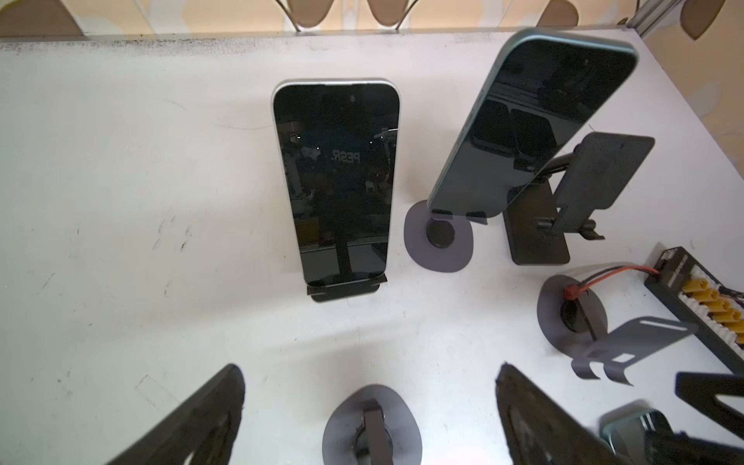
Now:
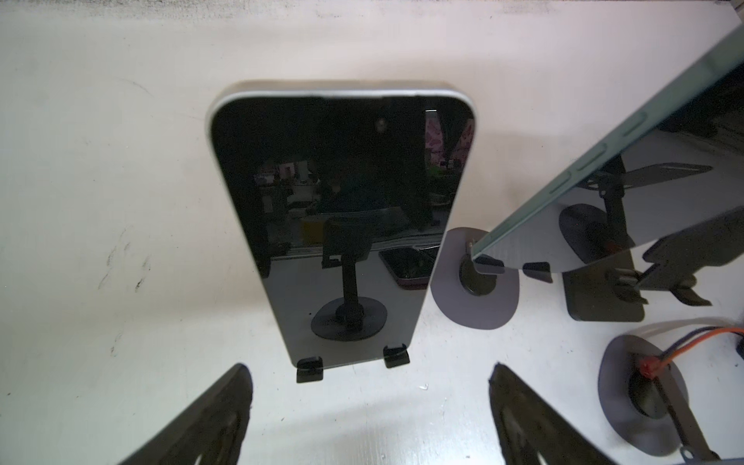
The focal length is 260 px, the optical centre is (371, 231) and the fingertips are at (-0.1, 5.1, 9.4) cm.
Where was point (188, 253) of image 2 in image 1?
[219, 223]
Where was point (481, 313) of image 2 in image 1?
[444, 260]
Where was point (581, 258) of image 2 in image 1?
[505, 205]
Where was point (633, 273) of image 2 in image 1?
[549, 220]
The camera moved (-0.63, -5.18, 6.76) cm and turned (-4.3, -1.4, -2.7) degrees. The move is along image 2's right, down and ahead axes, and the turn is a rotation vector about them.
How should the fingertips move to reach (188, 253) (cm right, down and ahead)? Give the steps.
In image 1: (219, 223)
Lens distortion: small
Without the rotation = (219, 223) rotated by (4.3, 1.4, 2.7) degrees = (228, 197)
Shift in y = 197 - 253 = -56 px
Pixels from centre = 197 - 231 = -34 px
Depth = (focal length × move down - pixels from centre × move ahead) / shift = (260 × (-5.18) - (-34) × 6.76) / (-56) = (-1346.8 - (-229.84)) / (-56) = -1116.96 / (-56) = 19.9 cm
Right of the camera ≈ -14.1 cm
Down from the camera ≈ 1.6 cm
From the fingertips = (right, down, depth) - fingertips = (-14.1, 1.6, 19.9) - (-0.1, 5.1, 9.4) = (-14.0, -3.5, 10.5) cm
Between the fingers? no
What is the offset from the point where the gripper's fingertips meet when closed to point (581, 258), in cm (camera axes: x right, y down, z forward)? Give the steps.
In image 1: (505, 205)
Lens distortion: small
Without the rotation = (505, 205) rotated by (4.3, 1.4, 2.7) degrees = (516, 191)
Shift in y = 191 - 258 = -67 px
Pixels from centre = 191 - 231 = -40 px
Depth = (focal length × move down - pixels from centre × move ahead) / shift = (260 × (-5.18) - (-40) × 6.76) / (-67) = (-1346.8 - (-270.4)) / (-67) = -1076.4 / (-67) = 16.1 cm
Right of the camera = (x - centre x) × depth / focal length = (581 - 371) × 16.1 / 260 = 13.0 cm
Down from the camera = (y - centre y) × depth / focal length = (258 - 231) × 16.1 / 260 = 1.7 cm
From the fingertips = (right, down, depth) - fingertips = (13.0, 1.7, 16.1) - (-0.1, 5.1, 9.4) = (13.1, -3.4, 6.7) cm
Between the fingers? no
